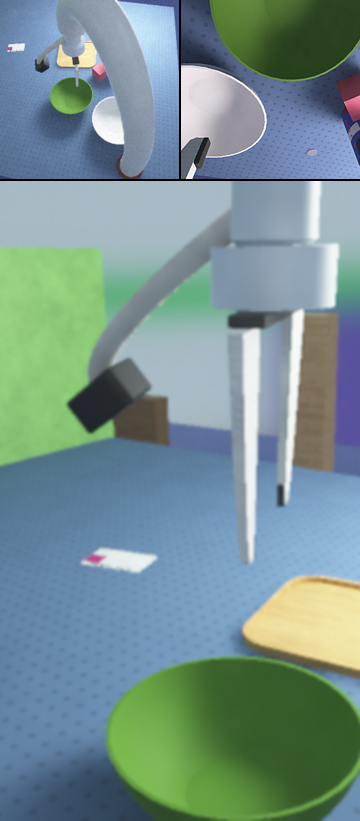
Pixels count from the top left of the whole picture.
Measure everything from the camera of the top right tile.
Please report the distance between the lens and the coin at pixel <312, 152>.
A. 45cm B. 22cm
A. 45cm
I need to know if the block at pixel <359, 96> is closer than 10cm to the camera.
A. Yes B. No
B. No
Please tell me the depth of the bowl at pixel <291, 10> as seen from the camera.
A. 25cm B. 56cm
A. 25cm
